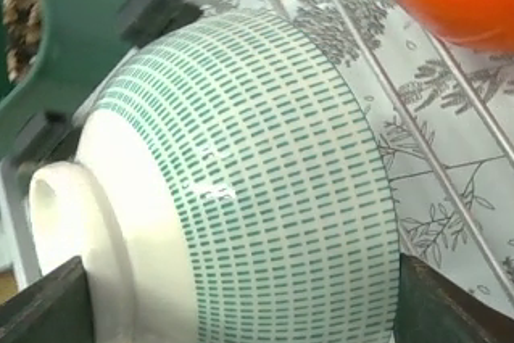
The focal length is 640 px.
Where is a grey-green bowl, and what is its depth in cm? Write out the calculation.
Position in the image: (252, 216)
Edge pixels: (95, 322), (373, 135)
Apparent size = sqrt((373 - 95)^2 + (322 - 135)^2) = 335 px
Real size ≈ 7.3 cm
Depth = focal length * real size / apparent size = 640 * 7.3 / 335 = 13.9 cm
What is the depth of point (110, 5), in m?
0.369
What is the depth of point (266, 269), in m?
0.130
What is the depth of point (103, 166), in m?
0.142
